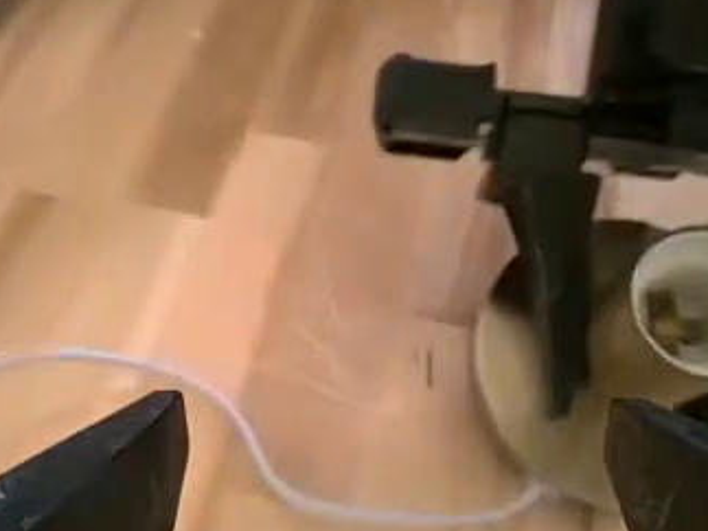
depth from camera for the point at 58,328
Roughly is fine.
11 inches.

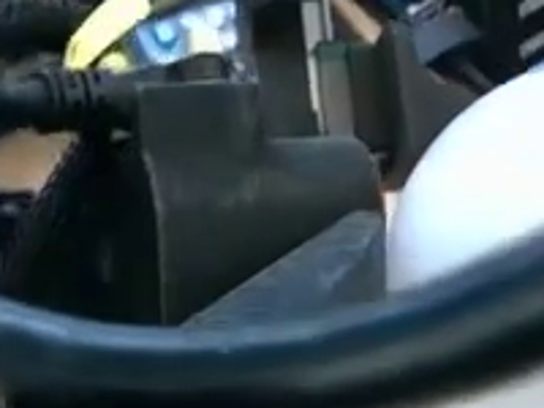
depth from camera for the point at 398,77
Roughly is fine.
6 inches.

